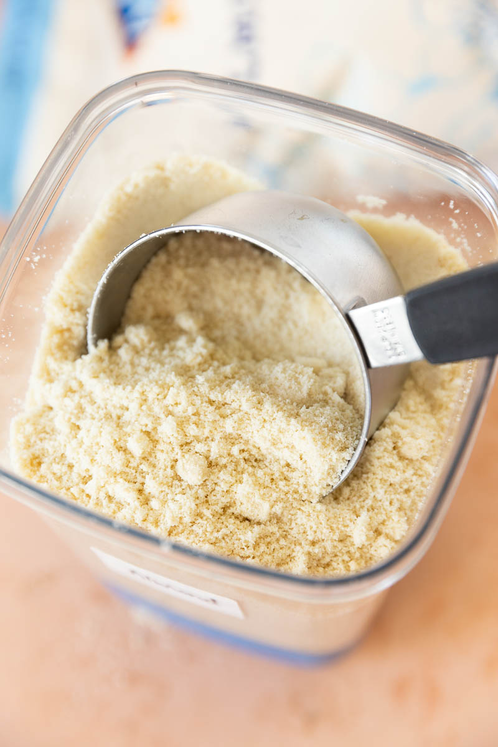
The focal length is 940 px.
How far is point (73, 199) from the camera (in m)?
0.332
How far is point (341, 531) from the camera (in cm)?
28.5
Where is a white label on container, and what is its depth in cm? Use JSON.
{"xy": [169, 585], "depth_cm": 29.5}
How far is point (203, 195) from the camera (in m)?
0.342
